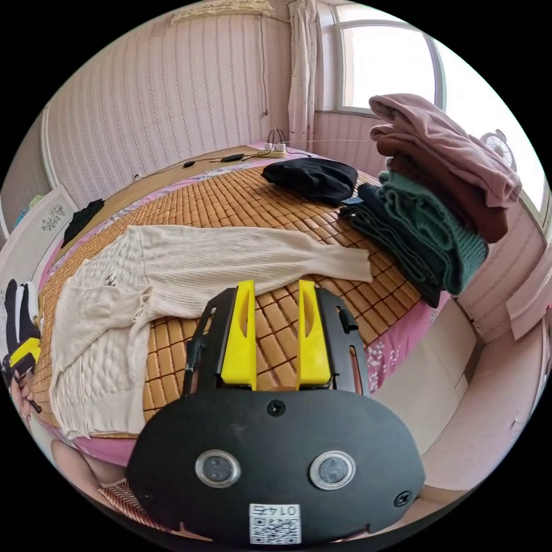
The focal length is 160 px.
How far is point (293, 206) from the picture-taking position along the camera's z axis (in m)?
0.487

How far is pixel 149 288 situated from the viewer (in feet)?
0.937

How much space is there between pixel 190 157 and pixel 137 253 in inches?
71.42

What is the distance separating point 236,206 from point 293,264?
13.26 inches

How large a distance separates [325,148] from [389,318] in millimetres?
2069

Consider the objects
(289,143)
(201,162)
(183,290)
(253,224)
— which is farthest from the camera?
(289,143)

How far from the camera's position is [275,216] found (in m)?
0.452

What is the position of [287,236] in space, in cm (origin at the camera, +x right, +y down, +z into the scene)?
(2.5, -10.8, 37.3)

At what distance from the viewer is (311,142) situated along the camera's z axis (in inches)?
60.15

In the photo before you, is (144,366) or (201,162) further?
(201,162)

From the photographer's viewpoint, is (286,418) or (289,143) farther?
(289,143)

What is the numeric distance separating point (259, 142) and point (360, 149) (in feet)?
3.909

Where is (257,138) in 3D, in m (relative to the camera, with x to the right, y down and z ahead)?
(-0.252, -1.823, 1.581)

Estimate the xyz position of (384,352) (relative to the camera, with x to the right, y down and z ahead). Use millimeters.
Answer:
(181, 120, 222)

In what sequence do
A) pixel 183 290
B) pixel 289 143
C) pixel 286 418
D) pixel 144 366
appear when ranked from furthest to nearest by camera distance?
pixel 289 143
pixel 183 290
pixel 144 366
pixel 286 418

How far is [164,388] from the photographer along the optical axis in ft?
0.604

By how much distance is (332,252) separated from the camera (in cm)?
34.4

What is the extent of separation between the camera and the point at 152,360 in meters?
0.208

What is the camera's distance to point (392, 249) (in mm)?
316

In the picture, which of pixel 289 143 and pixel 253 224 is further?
pixel 289 143

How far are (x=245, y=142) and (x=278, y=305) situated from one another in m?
2.231

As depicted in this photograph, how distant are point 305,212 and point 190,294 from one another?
38.8cm

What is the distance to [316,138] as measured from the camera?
57.96 inches
